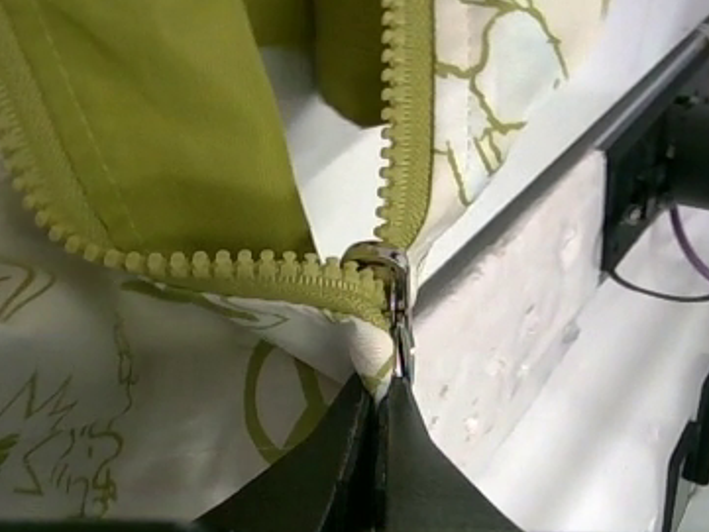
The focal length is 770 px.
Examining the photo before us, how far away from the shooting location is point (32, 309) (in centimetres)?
13.5

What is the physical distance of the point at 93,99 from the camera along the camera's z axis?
12.5cm

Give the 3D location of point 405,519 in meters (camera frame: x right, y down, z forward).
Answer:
(0.005, 0.026, 0.079)

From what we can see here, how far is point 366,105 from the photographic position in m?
0.174

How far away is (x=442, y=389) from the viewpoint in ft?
0.976

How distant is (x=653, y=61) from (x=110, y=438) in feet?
1.308

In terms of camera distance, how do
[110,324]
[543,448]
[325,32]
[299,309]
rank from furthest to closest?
1. [543,448]
2. [325,32]
3. [110,324]
4. [299,309]

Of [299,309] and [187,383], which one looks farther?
[187,383]

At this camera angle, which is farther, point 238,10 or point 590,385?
point 590,385

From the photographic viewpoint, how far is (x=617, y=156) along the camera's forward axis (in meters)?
0.396

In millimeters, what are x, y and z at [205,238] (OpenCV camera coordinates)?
(-25, -5, 132)

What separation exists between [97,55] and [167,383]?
0.067 meters

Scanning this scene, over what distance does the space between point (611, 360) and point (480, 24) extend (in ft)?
1.422

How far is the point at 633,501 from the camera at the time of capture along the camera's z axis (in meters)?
0.704

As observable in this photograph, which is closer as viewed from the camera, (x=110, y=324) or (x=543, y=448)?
(x=110, y=324)

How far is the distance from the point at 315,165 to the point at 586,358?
0.321 metres

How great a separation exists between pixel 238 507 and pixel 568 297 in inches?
13.29

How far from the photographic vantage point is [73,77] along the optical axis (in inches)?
4.86

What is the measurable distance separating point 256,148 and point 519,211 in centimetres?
21.6

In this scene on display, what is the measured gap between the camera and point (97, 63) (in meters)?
0.124

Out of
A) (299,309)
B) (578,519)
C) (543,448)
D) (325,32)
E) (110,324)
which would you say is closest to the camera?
(299,309)

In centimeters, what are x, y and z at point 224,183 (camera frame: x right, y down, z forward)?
(-2.2, -1.4, 13.1)

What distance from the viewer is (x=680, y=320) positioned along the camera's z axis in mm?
692
